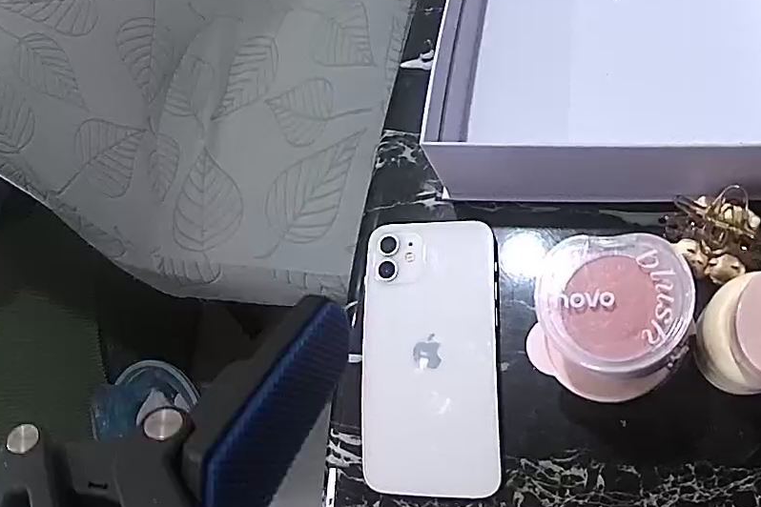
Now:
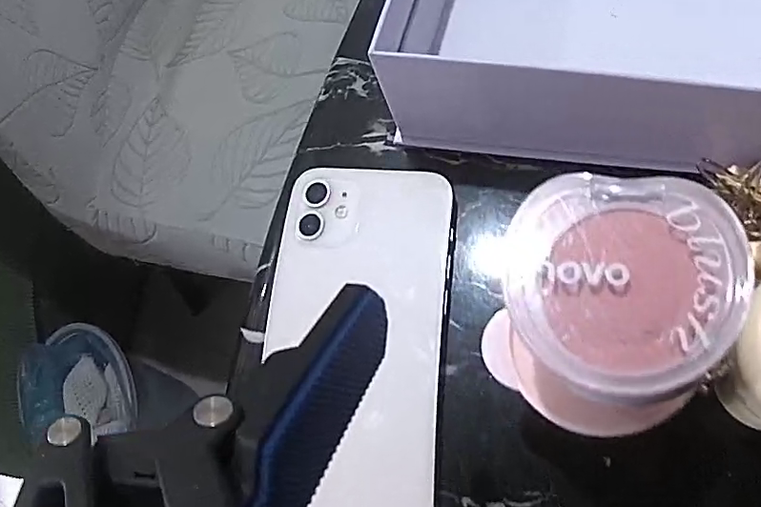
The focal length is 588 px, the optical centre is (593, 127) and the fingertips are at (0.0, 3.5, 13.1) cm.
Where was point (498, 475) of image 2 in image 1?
[546, 439]
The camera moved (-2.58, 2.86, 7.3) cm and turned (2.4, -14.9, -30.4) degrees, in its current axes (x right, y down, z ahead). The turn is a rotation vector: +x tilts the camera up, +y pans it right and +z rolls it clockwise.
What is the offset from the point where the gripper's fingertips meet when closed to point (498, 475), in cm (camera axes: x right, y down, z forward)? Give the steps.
Match in image 1: (546, 439)
Lens distortion: too large to triangulate
Depth by eye ~ 17.3 cm
Right of the camera ~ -3.2 cm
Down from the camera ~ 11.9 cm
From the fingertips = (right, down, depth) - fingertips = (-3.2, 11.9, 17.3) - (0.0, 3.5, 13.1) = (-3.2, 8.4, 4.2) cm
Between the fingers? no
